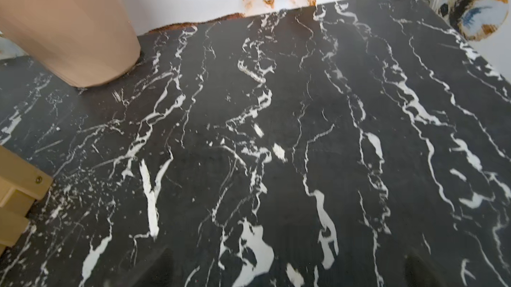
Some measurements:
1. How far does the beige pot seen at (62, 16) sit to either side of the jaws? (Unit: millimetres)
Left: 249 mm.
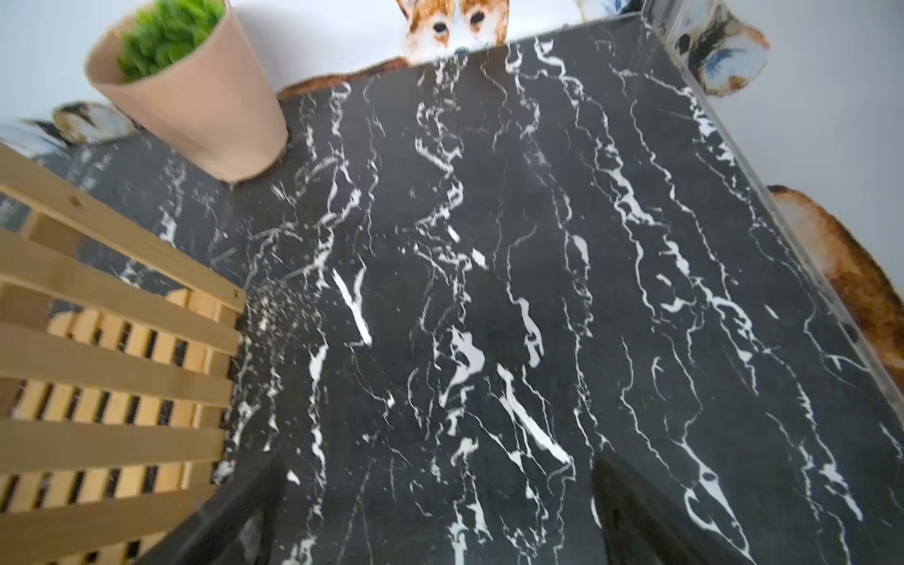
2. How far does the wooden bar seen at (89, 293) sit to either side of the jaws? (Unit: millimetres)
Left: 202 mm.
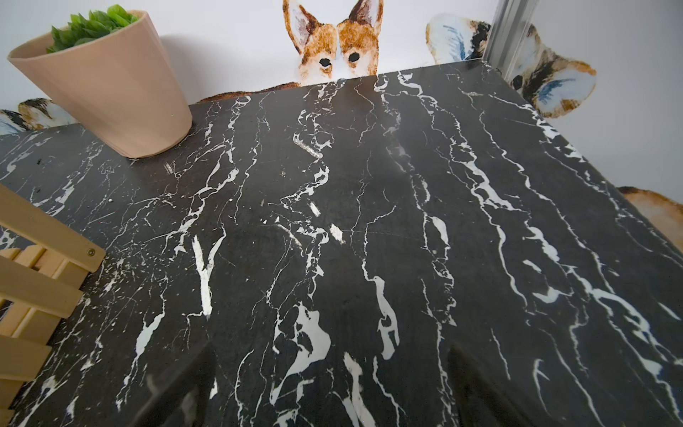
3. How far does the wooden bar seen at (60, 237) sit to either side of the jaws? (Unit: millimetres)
Left: 225 mm.
